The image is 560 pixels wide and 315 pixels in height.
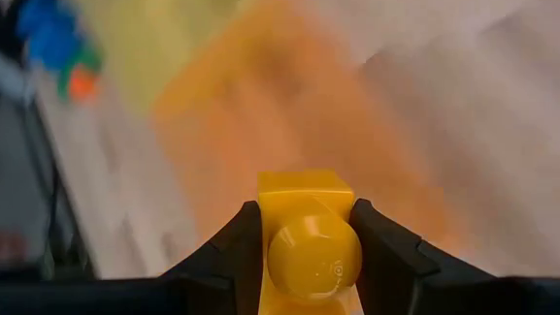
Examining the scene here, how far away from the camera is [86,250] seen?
0.454 meters

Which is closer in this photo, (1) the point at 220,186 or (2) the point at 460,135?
(2) the point at 460,135

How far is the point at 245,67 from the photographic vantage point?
13.58 inches

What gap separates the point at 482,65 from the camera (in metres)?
0.242

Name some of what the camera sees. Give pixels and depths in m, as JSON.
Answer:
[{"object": "yellow block", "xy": [308, 239], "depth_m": 0.084}]

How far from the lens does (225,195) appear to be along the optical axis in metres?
0.347

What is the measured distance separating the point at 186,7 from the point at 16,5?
415mm

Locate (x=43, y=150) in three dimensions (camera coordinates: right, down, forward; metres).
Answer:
(-0.412, -0.012, 0.542)

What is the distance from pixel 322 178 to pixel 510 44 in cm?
22.0

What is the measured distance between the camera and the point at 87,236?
1.514ft

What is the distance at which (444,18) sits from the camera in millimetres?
256

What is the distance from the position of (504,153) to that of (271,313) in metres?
0.223

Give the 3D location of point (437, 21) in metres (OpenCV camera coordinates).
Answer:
(0.129, -0.111, 0.258)

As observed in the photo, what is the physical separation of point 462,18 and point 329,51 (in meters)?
0.111

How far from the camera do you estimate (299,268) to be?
84mm

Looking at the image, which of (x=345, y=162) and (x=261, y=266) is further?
(x=345, y=162)

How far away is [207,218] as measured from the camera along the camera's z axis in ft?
1.175

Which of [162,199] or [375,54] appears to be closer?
[375,54]
